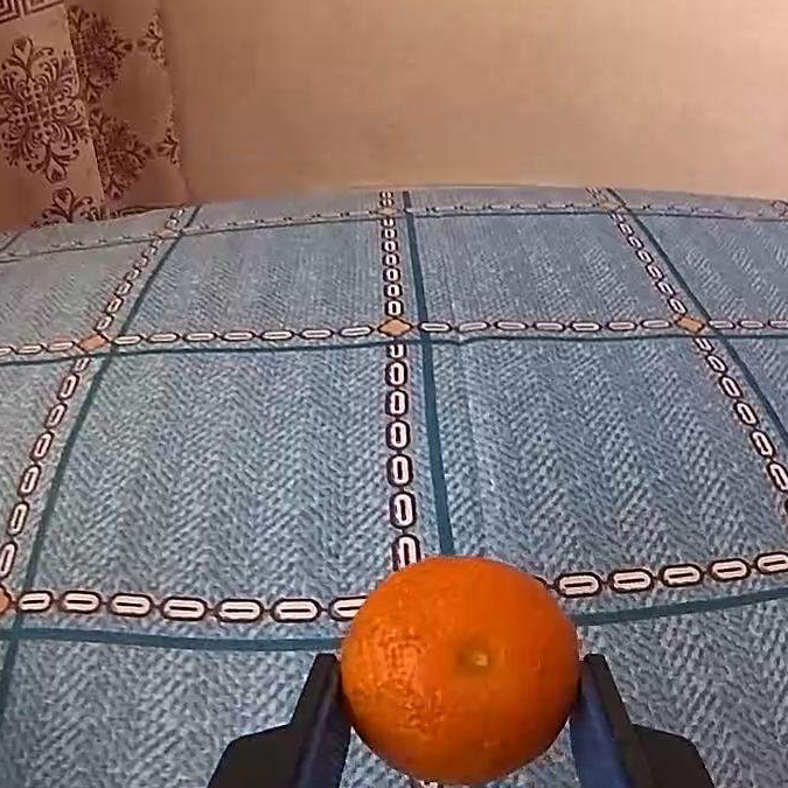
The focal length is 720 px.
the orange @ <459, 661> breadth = 37 mm
